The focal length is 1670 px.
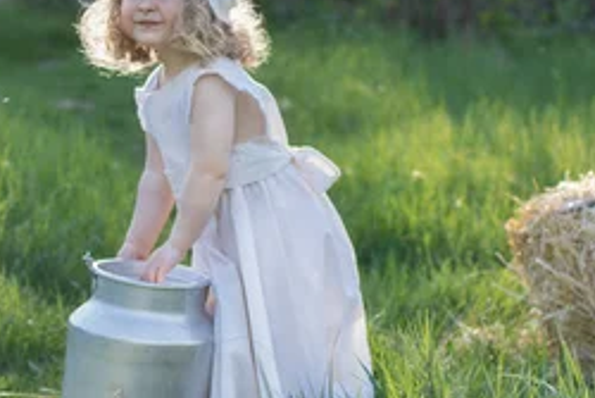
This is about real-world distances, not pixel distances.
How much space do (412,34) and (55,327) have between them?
5.86 metres

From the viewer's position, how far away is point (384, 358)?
383 centimetres

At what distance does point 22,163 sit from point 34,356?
1.35 m

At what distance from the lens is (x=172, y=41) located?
356cm

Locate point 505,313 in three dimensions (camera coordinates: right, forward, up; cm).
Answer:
(59, 485, -32)

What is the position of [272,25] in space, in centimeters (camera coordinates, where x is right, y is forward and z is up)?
(-17, 1159, 121)

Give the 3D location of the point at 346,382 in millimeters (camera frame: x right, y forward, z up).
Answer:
(103, 3628, -392)

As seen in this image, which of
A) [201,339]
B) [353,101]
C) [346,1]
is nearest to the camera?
[201,339]

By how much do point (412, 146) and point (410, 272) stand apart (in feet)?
3.81

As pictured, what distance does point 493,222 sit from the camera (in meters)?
5.52

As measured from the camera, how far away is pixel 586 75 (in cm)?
844

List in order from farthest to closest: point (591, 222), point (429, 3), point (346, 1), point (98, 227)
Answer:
1. point (346, 1)
2. point (429, 3)
3. point (98, 227)
4. point (591, 222)

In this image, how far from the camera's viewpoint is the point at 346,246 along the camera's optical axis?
3.67 m

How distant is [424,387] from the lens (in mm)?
3497

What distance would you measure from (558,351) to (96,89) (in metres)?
5.06

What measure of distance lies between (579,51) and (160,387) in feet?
21.9

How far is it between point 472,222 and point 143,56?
78.5 inches

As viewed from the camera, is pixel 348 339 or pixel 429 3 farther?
pixel 429 3

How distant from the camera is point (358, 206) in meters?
5.79

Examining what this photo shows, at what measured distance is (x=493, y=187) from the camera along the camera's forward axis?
5770mm

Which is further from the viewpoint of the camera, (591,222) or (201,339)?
(591,222)

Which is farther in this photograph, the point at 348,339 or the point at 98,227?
the point at 98,227

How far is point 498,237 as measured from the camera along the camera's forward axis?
5460 mm
